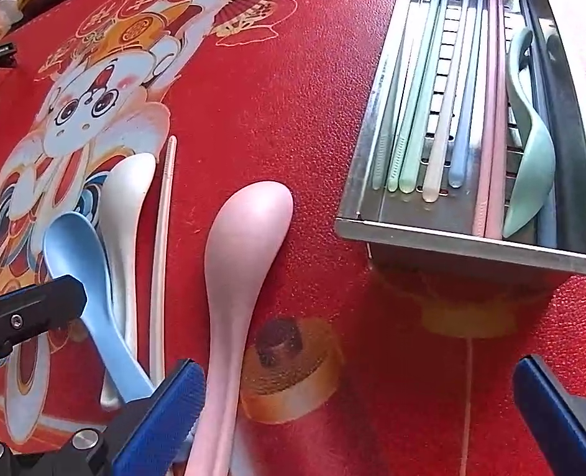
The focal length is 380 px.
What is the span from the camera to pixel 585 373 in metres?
0.113

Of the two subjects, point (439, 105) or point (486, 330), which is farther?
point (439, 105)

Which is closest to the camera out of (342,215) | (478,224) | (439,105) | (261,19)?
(342,215)

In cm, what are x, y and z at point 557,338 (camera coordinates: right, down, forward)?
(10.5, 4.1, 12.3)

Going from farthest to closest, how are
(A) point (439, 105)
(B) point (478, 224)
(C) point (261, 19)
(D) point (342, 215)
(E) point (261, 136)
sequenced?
(C) point (261, 19) → (E) point (261, 136) → (A) point (439, 105) → (B) point (478, 224) → (D) point (342, 215)

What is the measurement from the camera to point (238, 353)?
0.152m

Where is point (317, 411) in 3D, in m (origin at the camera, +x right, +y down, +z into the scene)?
(0.008, 0.067, 0.139)

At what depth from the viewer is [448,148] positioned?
0.172 metres

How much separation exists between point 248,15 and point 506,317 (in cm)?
28.2

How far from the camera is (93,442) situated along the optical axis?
0.070m

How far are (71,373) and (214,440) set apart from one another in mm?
100

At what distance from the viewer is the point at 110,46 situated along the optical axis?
0.321 meters

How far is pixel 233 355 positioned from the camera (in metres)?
0.151

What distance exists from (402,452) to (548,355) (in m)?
0.070

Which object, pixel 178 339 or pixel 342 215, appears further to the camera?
pixel 178 339

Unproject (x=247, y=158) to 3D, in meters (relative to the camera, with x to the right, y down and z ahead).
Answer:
(-0.025, -0.043, 0.202)

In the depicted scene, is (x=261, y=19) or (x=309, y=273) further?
(x=261, y=19)

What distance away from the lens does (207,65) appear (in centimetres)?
25.3

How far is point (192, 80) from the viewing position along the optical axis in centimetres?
24.9

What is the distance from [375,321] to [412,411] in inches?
1.54

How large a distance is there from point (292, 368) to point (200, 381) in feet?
0.153

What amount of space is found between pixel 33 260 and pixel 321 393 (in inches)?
8.37

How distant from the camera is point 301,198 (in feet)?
0.598
